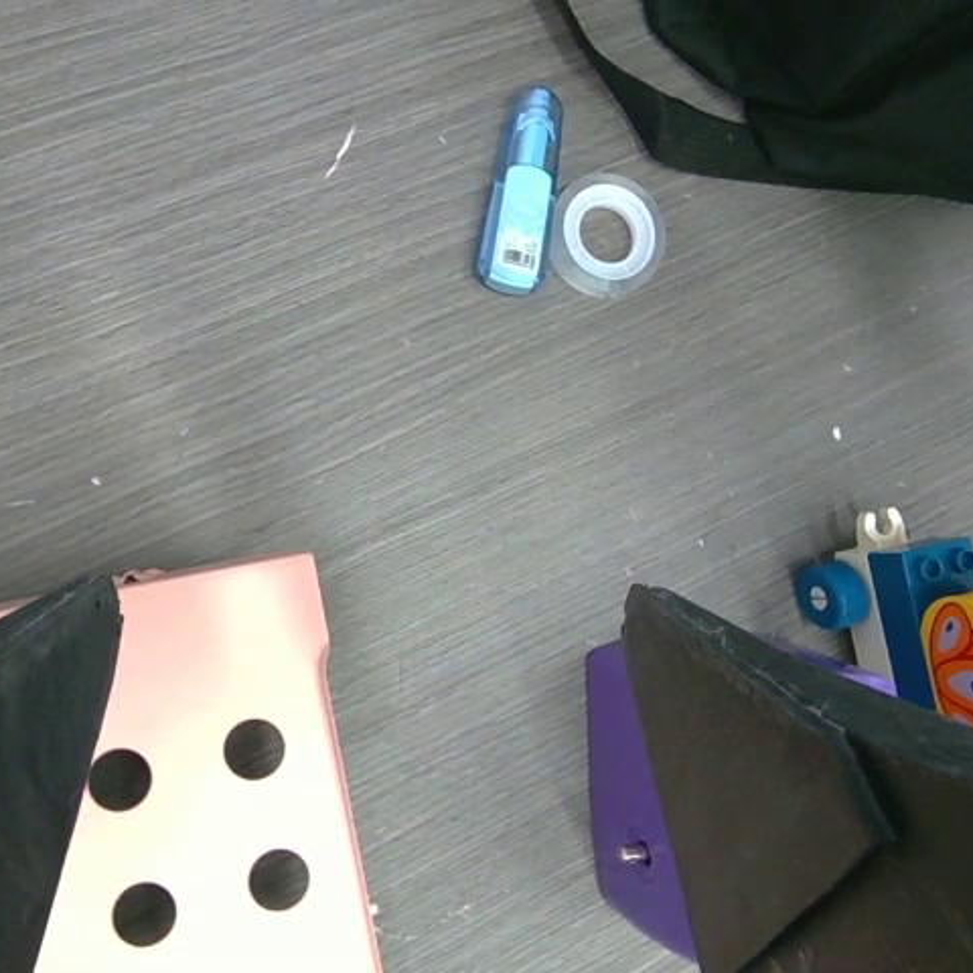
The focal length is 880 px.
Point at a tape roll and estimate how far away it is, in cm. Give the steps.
Location: (607, 278)
Endpoints: (598, 294), (616, 178)
Apparent size = √((616 − 598)² + (294 − 178)²) = 117 px
Real size ≈ 4.9 cm
Depth = focal length × real size / apparent size = 880 × 4.9 / 117 = 36.9 cm
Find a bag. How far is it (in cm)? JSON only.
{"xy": [959, 100], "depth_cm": 30.2}
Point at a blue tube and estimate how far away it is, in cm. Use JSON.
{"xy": [524, 193], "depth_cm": 34.5}
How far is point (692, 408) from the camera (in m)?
0.37
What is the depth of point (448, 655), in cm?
33.9
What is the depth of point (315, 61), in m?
0.35
